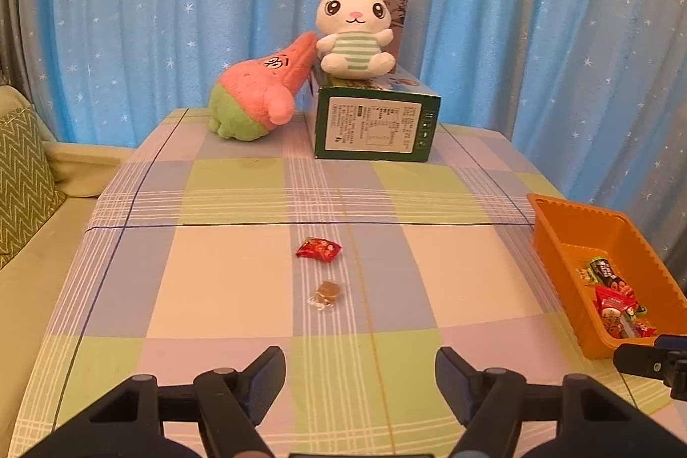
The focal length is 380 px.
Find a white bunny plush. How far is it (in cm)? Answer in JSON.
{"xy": [356, 19], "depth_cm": 50.0}
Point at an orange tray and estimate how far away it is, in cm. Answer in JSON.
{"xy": [570, 234], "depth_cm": 51.9}
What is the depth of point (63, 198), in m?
0.94
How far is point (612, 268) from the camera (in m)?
0.47
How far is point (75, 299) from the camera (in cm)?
32.5
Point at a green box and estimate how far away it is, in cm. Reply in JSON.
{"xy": [386, 116], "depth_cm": 57.8}
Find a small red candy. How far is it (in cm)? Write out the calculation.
Pixel: (314, 248)
Endpoints: (301, 246), (338, 253)
Span in pixels = √((338 − 301)² + (253 − 246)²) = 38 px
Physical span ≈ 4.3 cm
Depth = focal length × physical span ÷ span in pixels = 380 × 4.3 ÷ 38 = 43.0 cm
